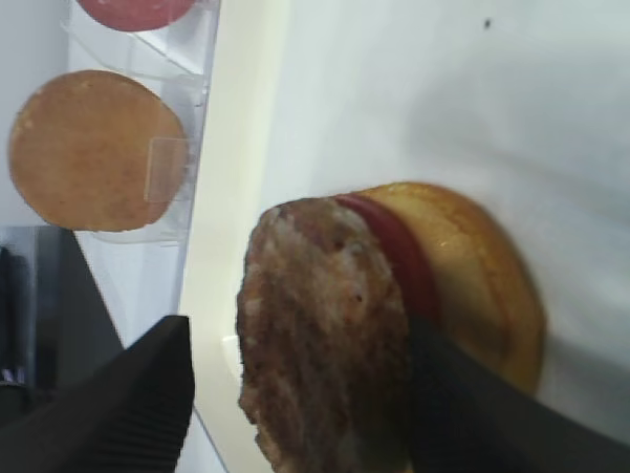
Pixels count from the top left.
<question>To get my fingers lined up with the patty at (323, 324), which way and how far do I move sideways in cm?</question>
<answer>0.7 cm right</answer>
<question>I want to know how far the patty at (323, 324) is from the camera.
(A) 12.2 cm
(B) 6.5 cm</question>
<answer>(A)</answer>
